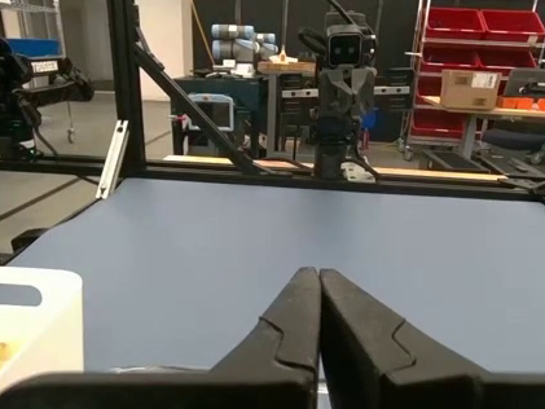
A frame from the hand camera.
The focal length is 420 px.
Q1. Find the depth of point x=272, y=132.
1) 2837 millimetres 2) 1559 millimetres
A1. 1

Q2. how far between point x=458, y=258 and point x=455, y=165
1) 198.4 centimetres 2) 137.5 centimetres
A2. 1

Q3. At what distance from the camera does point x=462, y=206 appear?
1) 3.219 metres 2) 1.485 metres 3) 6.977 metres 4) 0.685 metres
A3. 4

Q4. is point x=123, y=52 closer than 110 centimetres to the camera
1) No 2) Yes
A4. 2

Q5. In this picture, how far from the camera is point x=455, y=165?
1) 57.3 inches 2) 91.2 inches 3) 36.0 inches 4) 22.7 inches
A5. 2

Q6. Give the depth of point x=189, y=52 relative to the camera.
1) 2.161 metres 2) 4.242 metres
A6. 2

